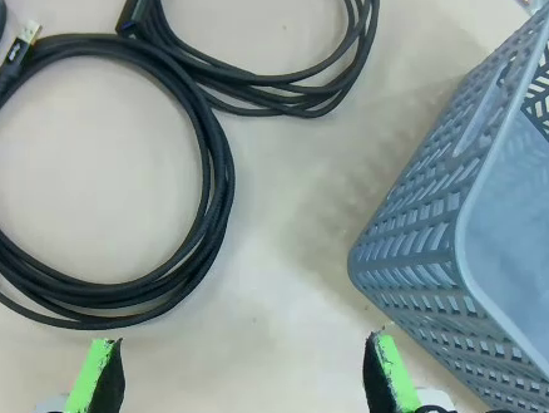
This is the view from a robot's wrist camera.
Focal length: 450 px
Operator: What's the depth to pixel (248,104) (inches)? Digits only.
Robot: 10.8
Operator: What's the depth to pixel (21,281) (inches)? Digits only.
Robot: 8.5
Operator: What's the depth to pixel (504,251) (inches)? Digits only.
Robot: 11.8
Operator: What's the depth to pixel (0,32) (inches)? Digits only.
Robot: 9.3
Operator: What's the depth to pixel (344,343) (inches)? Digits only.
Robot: 10.4
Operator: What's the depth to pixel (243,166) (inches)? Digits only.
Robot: 10.5
